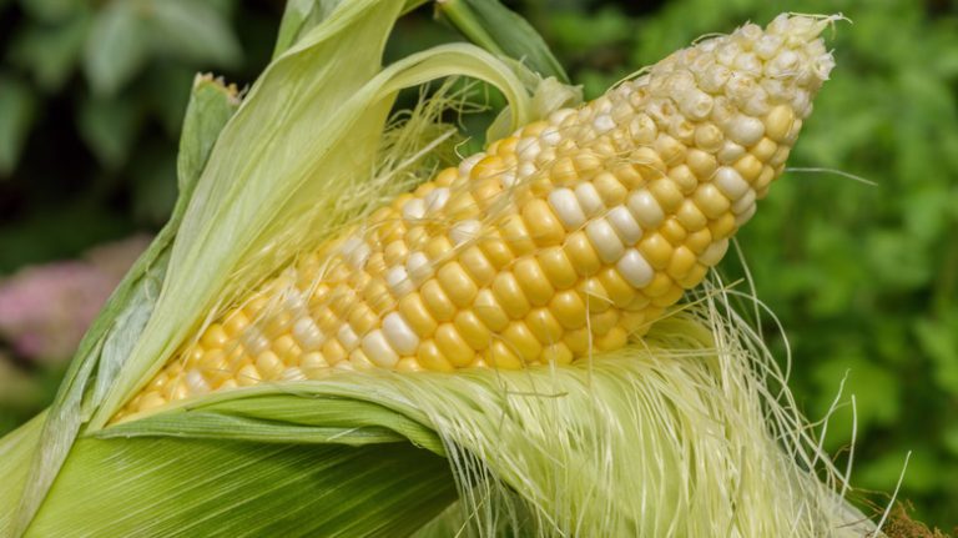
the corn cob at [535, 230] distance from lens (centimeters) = 37.5
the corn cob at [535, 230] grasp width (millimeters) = 47
